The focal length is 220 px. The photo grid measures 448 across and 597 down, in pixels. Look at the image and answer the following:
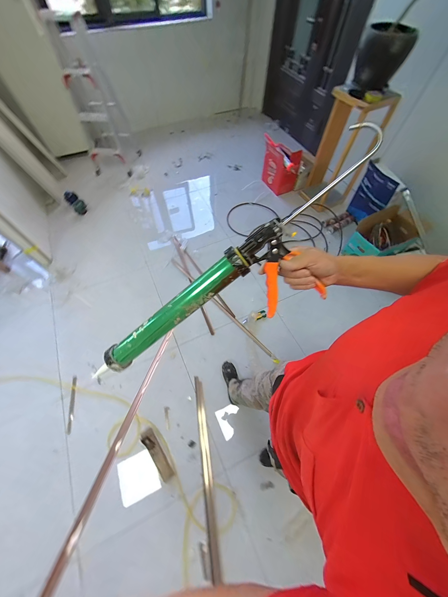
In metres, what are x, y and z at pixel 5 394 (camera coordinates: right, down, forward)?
(-1.415, 0.622, 1.409)

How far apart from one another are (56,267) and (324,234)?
2.629 m

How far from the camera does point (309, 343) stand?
65.65 inches

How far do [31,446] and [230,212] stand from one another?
243.2 centimetres

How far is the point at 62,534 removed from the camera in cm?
113.0

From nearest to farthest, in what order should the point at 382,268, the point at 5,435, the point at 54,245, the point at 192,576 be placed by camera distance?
1. the point at 382,268
2. the point at 192,576
3. the point at 5,435
4. the point at 54,245

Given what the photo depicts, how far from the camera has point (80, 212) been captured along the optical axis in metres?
2.190

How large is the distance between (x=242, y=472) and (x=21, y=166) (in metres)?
3.033

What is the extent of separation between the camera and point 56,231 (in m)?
2.043

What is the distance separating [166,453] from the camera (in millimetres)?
1252

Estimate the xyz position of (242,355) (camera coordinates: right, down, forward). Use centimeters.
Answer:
(13.4, 42.3, 159.8)

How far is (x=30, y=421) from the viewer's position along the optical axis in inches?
53.35

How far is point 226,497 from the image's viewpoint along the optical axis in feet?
3.895

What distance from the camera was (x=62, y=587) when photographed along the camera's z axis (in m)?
0.967

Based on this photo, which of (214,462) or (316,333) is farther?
(316,333)

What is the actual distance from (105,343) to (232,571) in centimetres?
151.4

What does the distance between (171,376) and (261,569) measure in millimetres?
1020

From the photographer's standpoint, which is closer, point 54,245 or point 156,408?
point 156,408

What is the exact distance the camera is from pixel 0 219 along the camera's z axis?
5.017 ft

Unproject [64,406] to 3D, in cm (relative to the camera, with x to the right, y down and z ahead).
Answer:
(-101.8, 69.2, 138.9)

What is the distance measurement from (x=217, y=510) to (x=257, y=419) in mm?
492

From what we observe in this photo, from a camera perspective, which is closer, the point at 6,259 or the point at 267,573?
the point at 267,573

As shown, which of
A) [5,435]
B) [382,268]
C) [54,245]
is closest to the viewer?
[382,268]
